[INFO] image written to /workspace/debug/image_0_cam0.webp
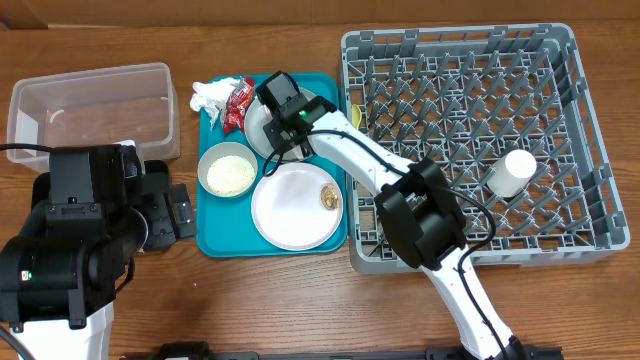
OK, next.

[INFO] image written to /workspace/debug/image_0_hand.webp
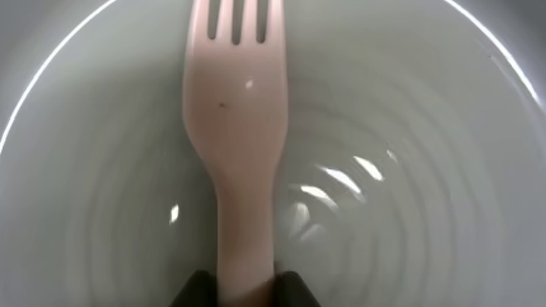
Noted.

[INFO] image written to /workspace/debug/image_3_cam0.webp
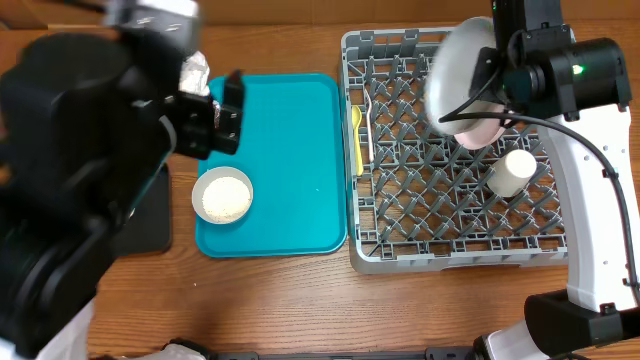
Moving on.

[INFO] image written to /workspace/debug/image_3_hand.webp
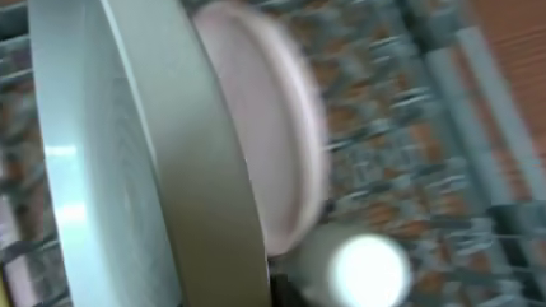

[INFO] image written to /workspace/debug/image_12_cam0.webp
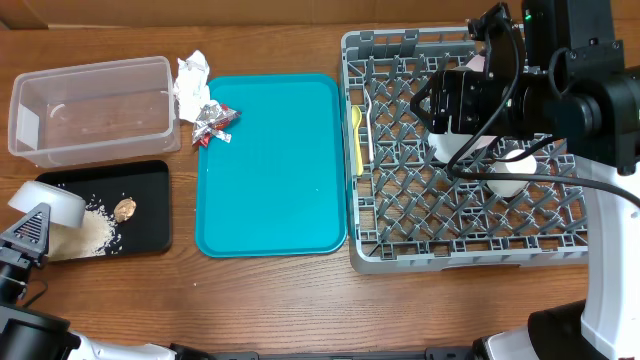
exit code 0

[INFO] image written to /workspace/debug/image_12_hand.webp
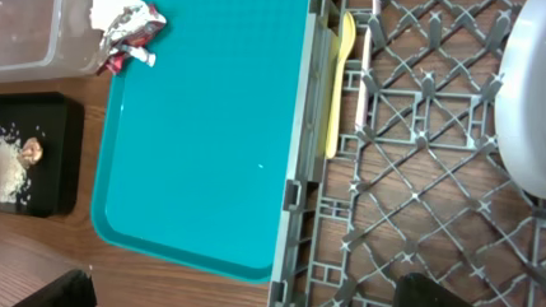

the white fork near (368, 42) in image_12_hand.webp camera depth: 43.2 centimetres
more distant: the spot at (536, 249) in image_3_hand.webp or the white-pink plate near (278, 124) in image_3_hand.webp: the spot at (536, 249) in image_3_hand.webp
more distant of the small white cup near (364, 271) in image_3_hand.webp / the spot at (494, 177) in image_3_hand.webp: the spot at (494, 177) in image_3_hand.webp
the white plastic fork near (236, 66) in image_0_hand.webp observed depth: 10.2 centimetres
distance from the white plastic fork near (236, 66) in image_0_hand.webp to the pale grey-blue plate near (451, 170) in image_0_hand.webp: 6.2 centimetres
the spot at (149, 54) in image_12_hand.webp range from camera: 57.5 centimetres
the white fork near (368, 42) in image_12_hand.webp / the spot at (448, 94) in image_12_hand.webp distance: 9.6 centimetres
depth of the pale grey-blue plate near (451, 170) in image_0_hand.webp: 11.2 centimetres
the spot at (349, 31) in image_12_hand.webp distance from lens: 45.0 centimetres
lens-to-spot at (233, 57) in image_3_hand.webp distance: 27.2 centimetres
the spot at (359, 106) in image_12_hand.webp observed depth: 43.5 centimetres
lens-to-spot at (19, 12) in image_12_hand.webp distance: 68.9 centimetres
